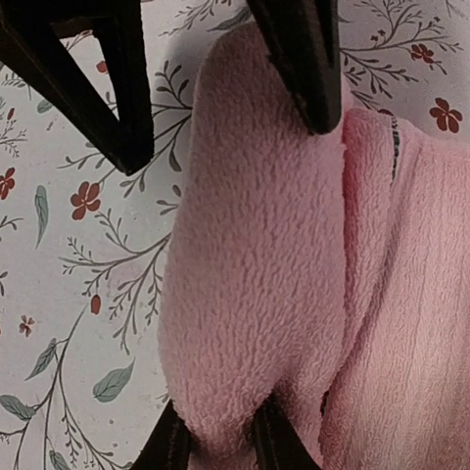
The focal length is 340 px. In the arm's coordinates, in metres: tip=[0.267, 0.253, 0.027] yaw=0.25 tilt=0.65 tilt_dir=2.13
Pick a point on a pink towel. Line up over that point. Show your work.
Pink towel: pixel (305, 289)
Spot straight below the gripper: (223, 404)
Error right in the picture ≈ 0.024 m
Error up in the picture ≈ 0.035 m
Picture right, in the arm's axes = (cos(yaw), sin(yaw)) = (cos(0.25), sin(0.25)) = (0.969, 0.247)
Picture up, in the arm's axes = (-sin(yaw), cos(yaw)) = (-0.247, 0.969)
Move = error right × picture right + error up × picture up = 0.024 × (0.969, 0.247) + 0.035 × (-0.247, 0.969) = (0.015, 0.040) m
Target = tip + move = (0.267, 0.253) + (0.015, 0.040) = (0.282, 0.293) m
Length of the move = √(0.015² + 0.040²) = 0.043 m
Lined up before moving (within 0.02 m)? 0.043 ≥ 0.02, so no
